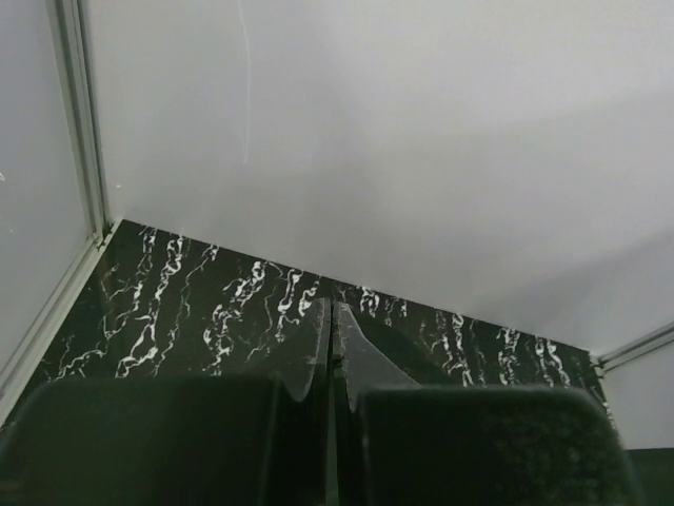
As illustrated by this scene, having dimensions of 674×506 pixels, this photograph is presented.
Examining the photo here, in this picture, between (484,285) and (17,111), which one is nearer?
(17,111)

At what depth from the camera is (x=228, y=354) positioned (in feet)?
2.27

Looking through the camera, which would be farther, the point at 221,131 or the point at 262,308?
the point at 262,308

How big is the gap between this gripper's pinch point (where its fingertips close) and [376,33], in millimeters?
434

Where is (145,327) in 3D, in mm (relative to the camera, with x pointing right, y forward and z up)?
(-318, 673, -116)

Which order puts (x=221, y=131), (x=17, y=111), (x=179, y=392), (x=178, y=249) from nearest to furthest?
(x=179, y=392) → (x=17, y=111) → (x=221, y=131) → (x=178, y=249)

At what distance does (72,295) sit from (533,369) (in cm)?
92.2

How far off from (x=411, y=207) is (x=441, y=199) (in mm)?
51

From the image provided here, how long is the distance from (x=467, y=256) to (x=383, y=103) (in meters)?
0.36

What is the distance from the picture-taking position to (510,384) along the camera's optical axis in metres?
0.86

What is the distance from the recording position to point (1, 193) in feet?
1.53

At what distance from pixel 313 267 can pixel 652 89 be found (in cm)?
60.3

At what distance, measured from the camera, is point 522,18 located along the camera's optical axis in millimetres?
452

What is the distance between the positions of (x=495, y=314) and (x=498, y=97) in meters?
0.55

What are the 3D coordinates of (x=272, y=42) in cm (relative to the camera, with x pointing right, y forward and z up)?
(-8.0, 49.4, 26.0)

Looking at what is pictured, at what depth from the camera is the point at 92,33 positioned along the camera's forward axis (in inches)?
19.79

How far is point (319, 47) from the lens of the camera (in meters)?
0.50

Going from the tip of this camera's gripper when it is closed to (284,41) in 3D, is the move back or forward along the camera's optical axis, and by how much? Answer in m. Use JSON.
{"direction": "forward", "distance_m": 0.343}

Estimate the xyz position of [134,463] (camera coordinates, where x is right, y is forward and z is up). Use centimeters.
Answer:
(-1.5, 3.0, -1.5)

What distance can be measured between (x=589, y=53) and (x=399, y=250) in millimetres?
419

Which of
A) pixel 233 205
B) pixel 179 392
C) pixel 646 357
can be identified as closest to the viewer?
pixel 179 392

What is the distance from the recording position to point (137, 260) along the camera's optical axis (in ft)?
2.42

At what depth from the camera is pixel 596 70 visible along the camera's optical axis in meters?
0.49

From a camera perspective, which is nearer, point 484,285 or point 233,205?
point 233,205

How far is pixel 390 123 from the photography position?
56.9 cm

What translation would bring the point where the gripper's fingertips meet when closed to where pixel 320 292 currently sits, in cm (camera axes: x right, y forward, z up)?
(-3.4, 68.5, -5.3)

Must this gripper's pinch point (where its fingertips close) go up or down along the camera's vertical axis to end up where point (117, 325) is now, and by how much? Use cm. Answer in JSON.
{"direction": "down", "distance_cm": 9.1}
